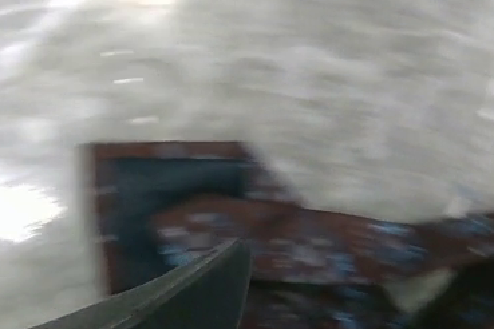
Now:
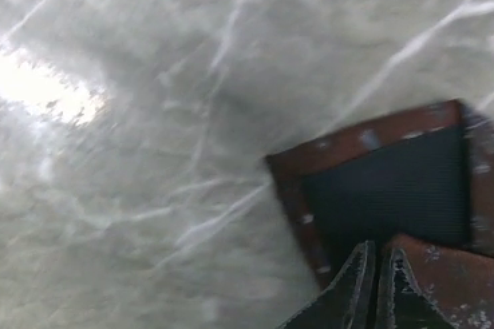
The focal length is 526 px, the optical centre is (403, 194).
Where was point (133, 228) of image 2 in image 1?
out of view
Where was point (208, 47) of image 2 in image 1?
out of view
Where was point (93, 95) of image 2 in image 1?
out of view
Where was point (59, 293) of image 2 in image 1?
out of view
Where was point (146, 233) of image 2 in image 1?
out of view
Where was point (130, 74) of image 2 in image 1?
out of view
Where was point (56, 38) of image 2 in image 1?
out of view
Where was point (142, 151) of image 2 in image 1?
out of view
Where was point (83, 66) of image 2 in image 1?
out of view
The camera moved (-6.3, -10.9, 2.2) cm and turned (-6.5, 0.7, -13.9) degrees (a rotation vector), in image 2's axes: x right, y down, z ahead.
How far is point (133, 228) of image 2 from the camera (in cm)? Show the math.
In image 1: out of view, so can't triangulate
Depth by eye ≈ 13.9 cm
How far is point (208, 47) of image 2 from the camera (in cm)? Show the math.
In image 1: out of view, so can't triangulate
Depth by eye ≈ 13.0 cm
